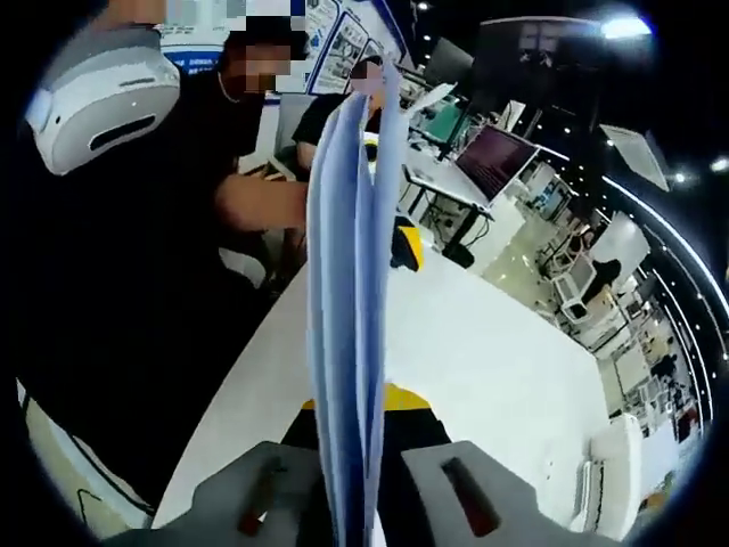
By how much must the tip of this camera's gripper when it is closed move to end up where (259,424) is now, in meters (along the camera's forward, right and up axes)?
(0.077, -0.126, -0.104)

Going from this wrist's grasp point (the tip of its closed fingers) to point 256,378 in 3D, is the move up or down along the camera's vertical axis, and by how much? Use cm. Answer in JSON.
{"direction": "down", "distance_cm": 6.4}

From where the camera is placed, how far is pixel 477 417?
1.008ft

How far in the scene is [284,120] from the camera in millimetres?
992

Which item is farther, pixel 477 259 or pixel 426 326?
pixel 477 259

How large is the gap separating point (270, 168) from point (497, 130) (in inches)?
42.14

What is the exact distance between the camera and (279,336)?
0.291 meters

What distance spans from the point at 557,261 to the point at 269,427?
163.95 inches

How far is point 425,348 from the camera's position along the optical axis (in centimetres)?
37.2

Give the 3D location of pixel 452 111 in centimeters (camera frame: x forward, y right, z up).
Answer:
(113.1, 53.2, 100.7)

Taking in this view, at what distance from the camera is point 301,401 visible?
244 millimetres

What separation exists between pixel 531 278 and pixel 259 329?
12.879 ft

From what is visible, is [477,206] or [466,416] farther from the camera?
[477,206]

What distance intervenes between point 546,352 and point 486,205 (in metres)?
0.453

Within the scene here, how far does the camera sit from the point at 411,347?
0.363 meters

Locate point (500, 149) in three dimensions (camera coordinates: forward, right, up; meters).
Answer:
(0.588, 0.425, 0.399)

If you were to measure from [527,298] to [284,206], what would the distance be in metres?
3.185

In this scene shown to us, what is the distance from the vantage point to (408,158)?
0.653m

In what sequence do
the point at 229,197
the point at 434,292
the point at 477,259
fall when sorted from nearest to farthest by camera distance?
the point at 229,197, the point at 434,292, the point at 477,259

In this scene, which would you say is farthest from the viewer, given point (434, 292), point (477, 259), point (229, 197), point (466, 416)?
point (477, 259)

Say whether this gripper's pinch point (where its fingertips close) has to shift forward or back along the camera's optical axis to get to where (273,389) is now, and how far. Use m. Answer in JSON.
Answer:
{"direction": "forward", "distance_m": 0.113}

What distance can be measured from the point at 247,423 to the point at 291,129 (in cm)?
126.7

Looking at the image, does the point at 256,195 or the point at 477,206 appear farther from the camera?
the point at 477,206

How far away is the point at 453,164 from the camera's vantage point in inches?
32.08

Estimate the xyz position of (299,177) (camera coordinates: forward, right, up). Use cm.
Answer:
(101.2, -30.6, 46.0)

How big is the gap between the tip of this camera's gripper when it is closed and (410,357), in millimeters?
237

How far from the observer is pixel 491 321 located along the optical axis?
494mm
